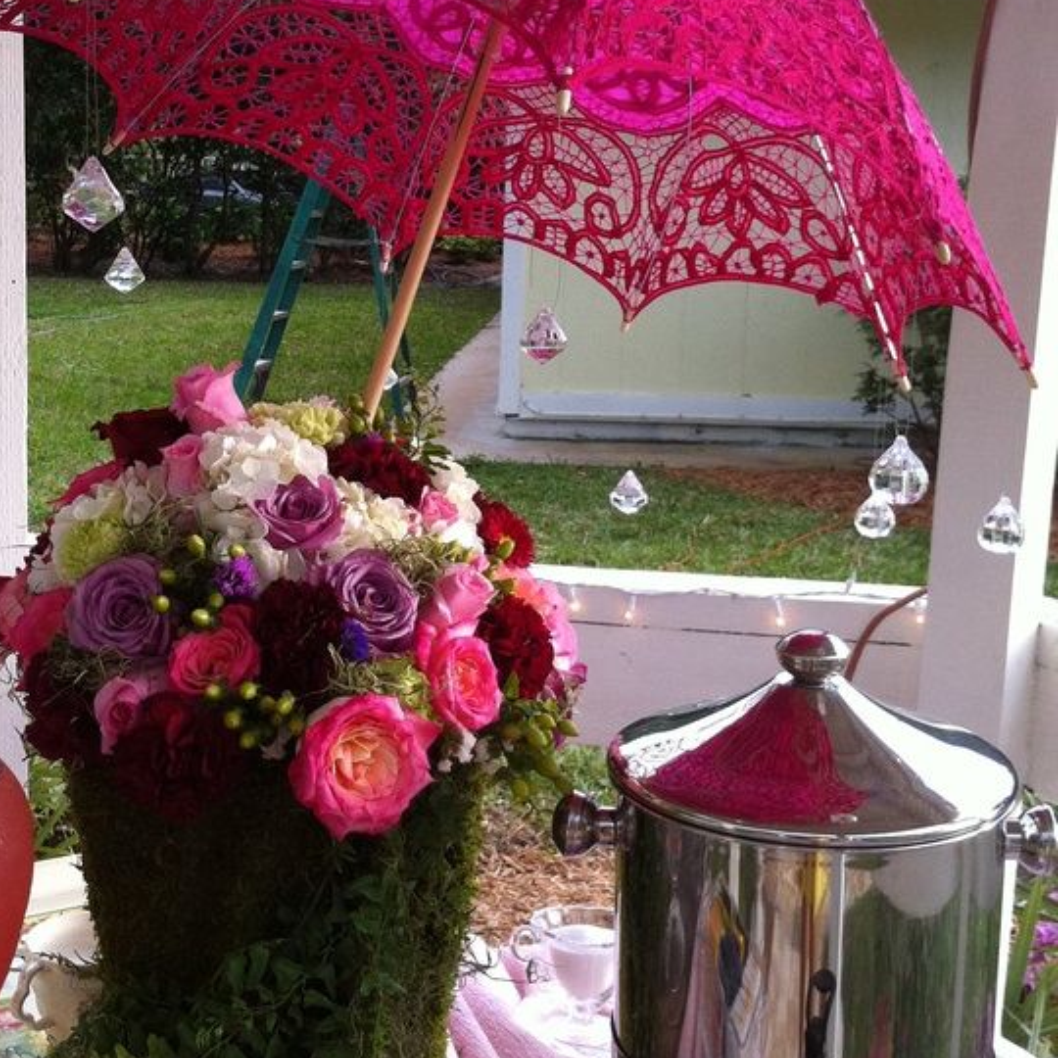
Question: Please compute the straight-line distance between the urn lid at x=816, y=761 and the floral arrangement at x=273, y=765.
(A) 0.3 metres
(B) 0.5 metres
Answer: A

